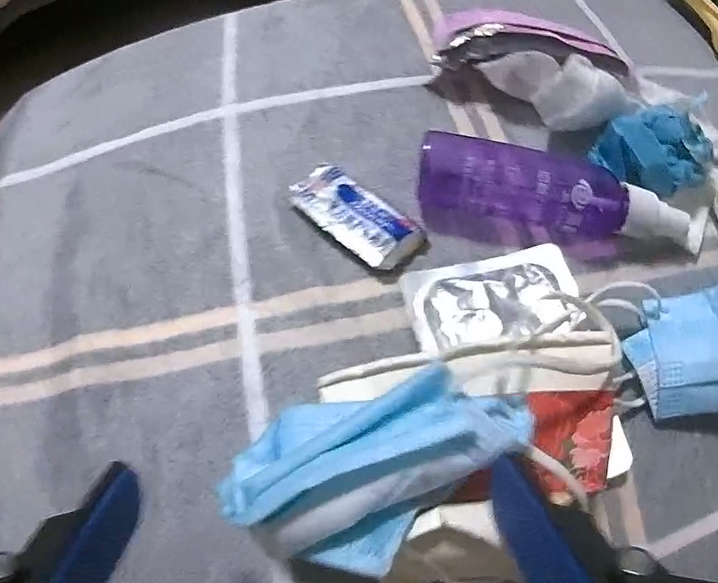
Point 398,135 vs point 170,547: is the first one nearer the camera? True or false? false
Point 46,383 vs point 630,535: is the first one nearer the camera? True or false? false
Quick one: depth of point 509,328 (millimeters)? 174
Need depth of point 508,332 from the camera. I need it in millimeters. 173
